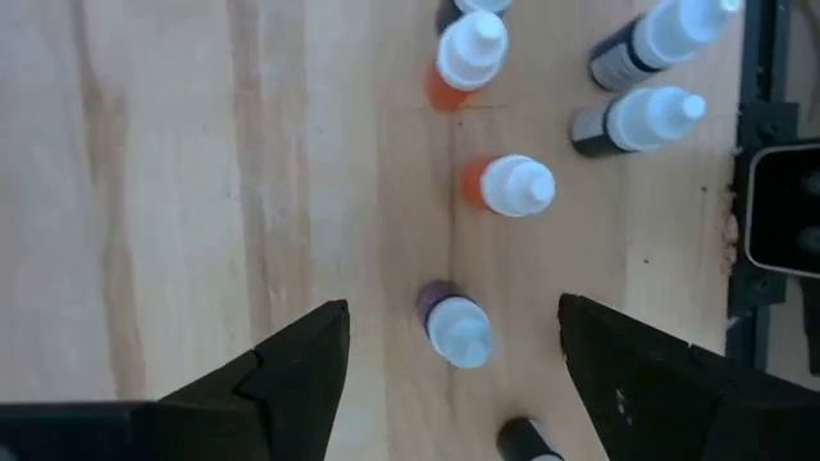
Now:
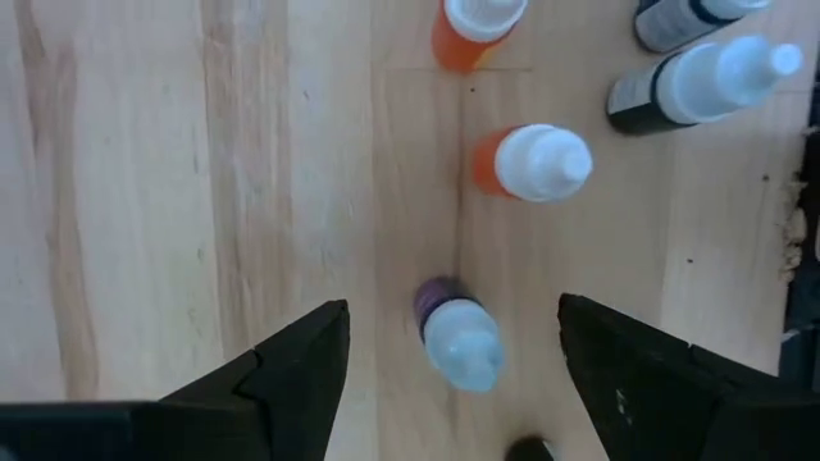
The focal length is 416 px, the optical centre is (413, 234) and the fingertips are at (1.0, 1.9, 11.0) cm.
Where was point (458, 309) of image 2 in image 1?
[454, 305]
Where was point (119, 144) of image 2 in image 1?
[164, 177]
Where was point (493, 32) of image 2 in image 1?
[475, 84]
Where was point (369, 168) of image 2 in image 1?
[375, 190]
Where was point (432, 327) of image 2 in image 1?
[434, 321]
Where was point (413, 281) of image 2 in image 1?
[414, 282]
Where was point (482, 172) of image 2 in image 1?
[469, 191]
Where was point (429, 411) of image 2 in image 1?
[433, 398]
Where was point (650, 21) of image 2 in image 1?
[601, 67]
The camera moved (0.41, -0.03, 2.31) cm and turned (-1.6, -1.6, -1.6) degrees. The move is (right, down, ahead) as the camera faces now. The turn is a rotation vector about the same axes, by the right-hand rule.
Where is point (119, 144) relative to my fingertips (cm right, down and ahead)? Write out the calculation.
In image 1: (164, 177)
Lens distortion: small
Without the rotation = (164, 177) rotated by (1.6, 1.6, 1.6) degrees = (180, 159)
Shift in x = 180 - 119 = 61 px
Pixels from centre = 180 - 413 = -233 px
Depth = (focal length × move right - pixels from centre × move ahead) / shift = (416 × 0.41 - (-233) × 2.31) / 61 = (170.56 - (-538.23)) / 61 = 708.79 / 61 = 11.6 cm
Right of the camera = (x - centre x) × depth / focal length = (119 - 413) × 11.6 / 416 = -8.2 cm
Down from the camera = (y - centre y) × depth / focal length = (144 - 234) × 11.6 / 416 = -2.5 cm
Offset = (right, down, depth) - fingertips = (-8.2, -2.5, 11.6) - (1.0, 1.9, 11.0) = (-9.2, -4.4, 0.6) cm
Between the fingers? no
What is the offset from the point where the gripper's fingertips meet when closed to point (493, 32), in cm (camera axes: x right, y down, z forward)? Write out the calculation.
In image 1: (475, 84)
Lens distortion: small
Without the rotation = (475, 84) rotated by (1.6, 1.6, 1.6) degrees = (492, 72)
Shift in y = 72 - 32 = 40 px
Pixels from centre = 72 - 234 = -162 px
Depth = (focal length × move down - pixels from centre × move ahead) / shift = (416 × (-0.03) - (-162) × 2.31) / 40 = (-12.48 - (-374.22)) / 40 = 361.74 / 40 = 9.0 cm
Right of the camera = (x - centre x) × depth / focal length = (493 - 413) × 9.0 / 416 = 1.7 cm
Down from the camera = (y - centre y) × depth / focal length = (32 - 234) × 9.0 / 416 = -4.4 cm
Offset = (right, down, depth) - fingertips = (1.7, -4.4, 9.0) - (1.0, 1.9, 11.0) = (0.7, -6.3, -2.0) cm
Between the fingers? no
